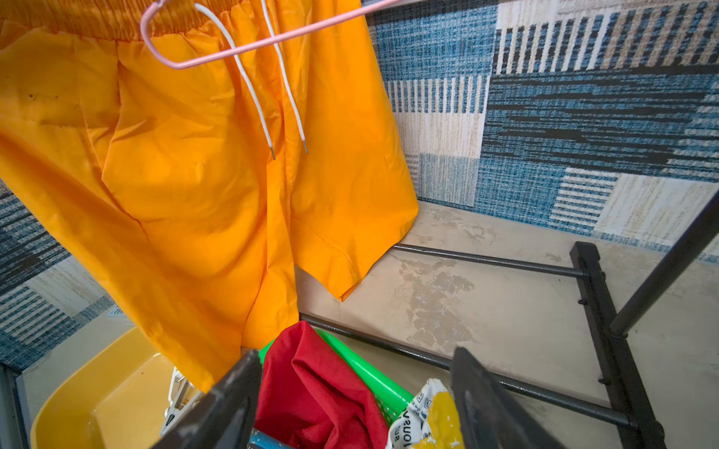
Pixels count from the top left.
The green basket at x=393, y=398 — how much sideways and how much up or down to line up (m)? Number only. Count right and up as positive.
[+0.035, -0.159]

Can you see if the orange shorts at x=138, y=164 is left of the fingertips? Write 1 for yes and 0 for no.
1

I want to know how far the green basket is from the camera. Answer in m. Number only.
0.240

What's the approach-axis offset to the orange shorts from the fingertips (m)? Number only.
0.204

What's the vertical misalignment between the gripper heading and the orange shorts, seen in the wrist cam (m)? Number only. Use signs: + is up.
+0.019

